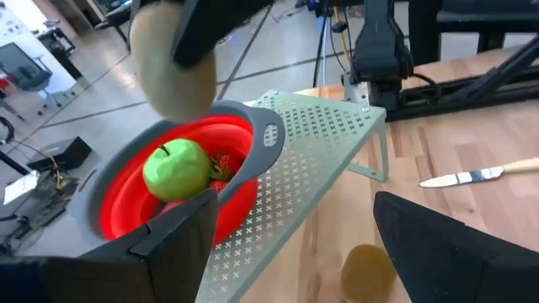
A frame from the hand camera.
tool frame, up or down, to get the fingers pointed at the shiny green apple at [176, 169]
down
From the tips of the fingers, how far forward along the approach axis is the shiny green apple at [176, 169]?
16.7 centimeters
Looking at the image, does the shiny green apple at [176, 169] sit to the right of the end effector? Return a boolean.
false
